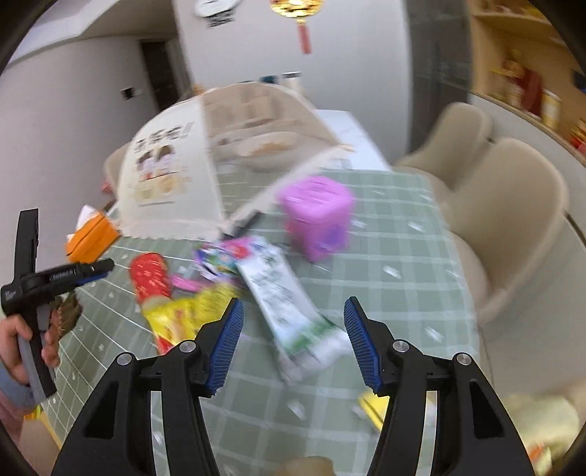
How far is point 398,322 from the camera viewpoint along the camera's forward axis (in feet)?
0.775

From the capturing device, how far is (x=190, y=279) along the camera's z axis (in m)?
0.328

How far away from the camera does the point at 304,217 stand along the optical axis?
256 mm

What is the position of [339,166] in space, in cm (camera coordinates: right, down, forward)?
(11.1, -19.2, 51.2)

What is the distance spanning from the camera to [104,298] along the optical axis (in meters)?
0.321

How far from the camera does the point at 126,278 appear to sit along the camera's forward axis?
0.352 m

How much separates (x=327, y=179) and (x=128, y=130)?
2.913 m

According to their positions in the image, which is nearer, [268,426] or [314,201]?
[268,426]

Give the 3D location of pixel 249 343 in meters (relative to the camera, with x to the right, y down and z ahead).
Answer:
(-0.052, 0.115, 0.248)

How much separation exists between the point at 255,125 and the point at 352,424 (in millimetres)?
725

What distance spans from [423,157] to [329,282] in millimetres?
1129

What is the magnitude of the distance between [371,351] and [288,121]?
629 millimetres

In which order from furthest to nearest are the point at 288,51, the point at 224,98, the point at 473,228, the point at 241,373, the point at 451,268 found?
1. the point at 288,51
2. the point at 473,228
3. the point at 224,98
4. the point at 451,268
5. the point at 241,373

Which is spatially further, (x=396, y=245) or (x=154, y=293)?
(x=396, y=245)

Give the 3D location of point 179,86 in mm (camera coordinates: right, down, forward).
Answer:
(-1993, -2793, 2869)

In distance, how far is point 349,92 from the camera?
1.470 m

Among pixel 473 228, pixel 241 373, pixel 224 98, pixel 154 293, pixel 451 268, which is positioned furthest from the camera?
pixel 473 228

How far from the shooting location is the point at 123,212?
0.453 metres

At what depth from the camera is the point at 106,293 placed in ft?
1.083

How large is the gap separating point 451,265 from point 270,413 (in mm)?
307

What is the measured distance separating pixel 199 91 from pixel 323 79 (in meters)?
1.369

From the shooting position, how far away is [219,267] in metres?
0.290

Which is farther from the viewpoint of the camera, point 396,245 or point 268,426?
point 396,245
